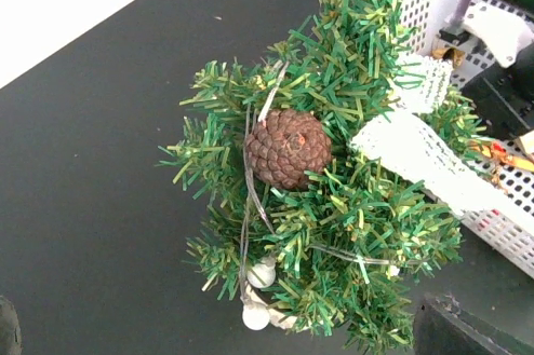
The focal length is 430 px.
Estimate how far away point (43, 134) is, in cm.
54.7
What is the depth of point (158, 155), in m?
0.515
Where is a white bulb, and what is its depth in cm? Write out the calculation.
Pixel: (255, 316)
Endpoints: (242, 316), (269, 316)
Size in pixels = 269 - 242 = 27 px
Real size: about 1.5 cm
Depth = focal length * real size / size in pixels = 430 * 1.5 / 27 = 23.9 cm
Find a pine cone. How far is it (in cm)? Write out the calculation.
Pixel: (286, 145)
Endpoints: (260, 179), (315, 118)
Size in pixels = sqrt((315 - 260)^2 + (179 - 118)^2) = 82 px
Real size: about 3.8 cm
Depth = focal length * real size / size in pixels = 430 * 3.8 / 82 = 19.9 cm
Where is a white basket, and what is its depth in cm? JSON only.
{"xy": [512, 228], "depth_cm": 35.9}
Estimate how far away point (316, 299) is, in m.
0.201
